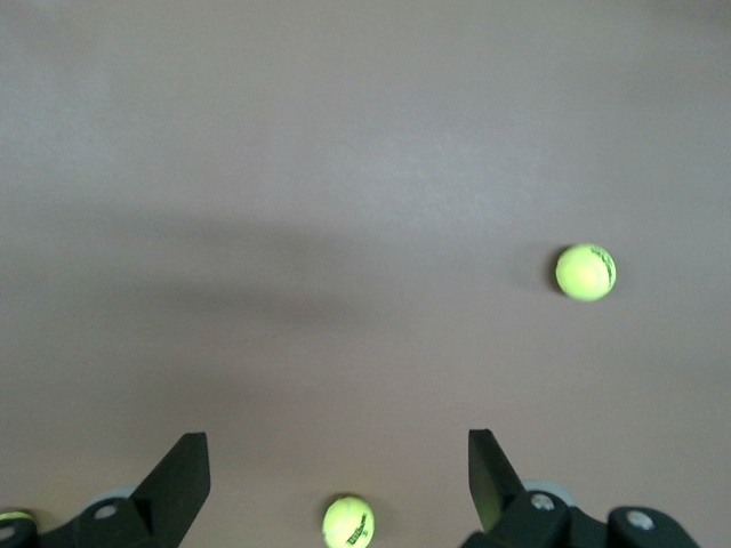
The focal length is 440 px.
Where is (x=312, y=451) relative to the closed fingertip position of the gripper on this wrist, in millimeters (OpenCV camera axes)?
(-67, 184, 448)

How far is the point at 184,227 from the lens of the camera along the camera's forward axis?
1.837 feet

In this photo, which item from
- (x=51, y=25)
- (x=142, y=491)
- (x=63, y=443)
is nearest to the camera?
(x=142, y=491)

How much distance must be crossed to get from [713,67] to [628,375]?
15.64 inches

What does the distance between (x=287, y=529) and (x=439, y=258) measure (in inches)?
17.47

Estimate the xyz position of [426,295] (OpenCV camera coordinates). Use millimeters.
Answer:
(76, 25, 576)

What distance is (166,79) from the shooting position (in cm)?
53.0

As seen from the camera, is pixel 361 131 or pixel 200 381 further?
pixel 200 381

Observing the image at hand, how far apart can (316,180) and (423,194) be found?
0.134 metres

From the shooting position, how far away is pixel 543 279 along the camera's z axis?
0.573 m

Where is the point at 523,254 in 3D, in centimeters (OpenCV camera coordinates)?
(20.0, -2.8, 56.8)

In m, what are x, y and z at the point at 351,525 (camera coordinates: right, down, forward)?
(-0.022, 0.327, 0.575)

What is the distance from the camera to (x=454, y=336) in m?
0.586

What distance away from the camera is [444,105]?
53.7 centimetres

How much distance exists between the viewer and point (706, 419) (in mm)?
607

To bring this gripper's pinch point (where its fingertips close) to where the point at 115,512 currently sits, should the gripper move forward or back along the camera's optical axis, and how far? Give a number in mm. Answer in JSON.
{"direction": "back", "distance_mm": 61}

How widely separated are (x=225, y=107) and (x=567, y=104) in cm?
41.7

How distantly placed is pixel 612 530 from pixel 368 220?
0.484 metres

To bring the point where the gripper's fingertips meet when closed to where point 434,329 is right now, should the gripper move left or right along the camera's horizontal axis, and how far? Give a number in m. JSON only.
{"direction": "right", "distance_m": 0.098}

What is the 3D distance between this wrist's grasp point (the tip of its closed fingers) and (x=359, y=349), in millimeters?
426

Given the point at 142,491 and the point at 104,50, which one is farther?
the point at 104,50

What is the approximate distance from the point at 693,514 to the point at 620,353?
0.274m

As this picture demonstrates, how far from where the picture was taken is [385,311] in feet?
1.901

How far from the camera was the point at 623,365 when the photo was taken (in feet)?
1.948

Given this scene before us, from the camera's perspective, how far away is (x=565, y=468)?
61.8cm

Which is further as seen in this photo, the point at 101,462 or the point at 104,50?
the point at 101,462

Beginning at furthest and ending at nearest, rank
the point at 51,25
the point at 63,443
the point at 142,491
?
the point at 63,443, the point at 51,25, the point at 142,491
